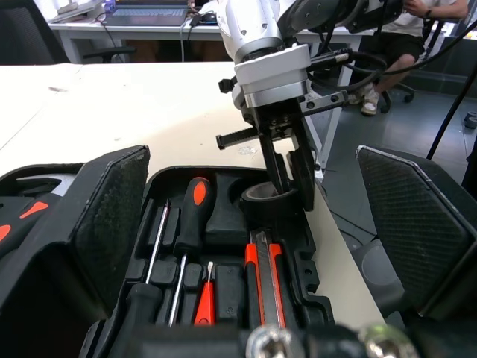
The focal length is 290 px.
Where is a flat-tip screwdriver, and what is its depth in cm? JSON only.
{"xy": [197, 205], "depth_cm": 26.3}
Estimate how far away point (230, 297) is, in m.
0.208
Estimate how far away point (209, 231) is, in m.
0.250
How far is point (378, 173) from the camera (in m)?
0.085
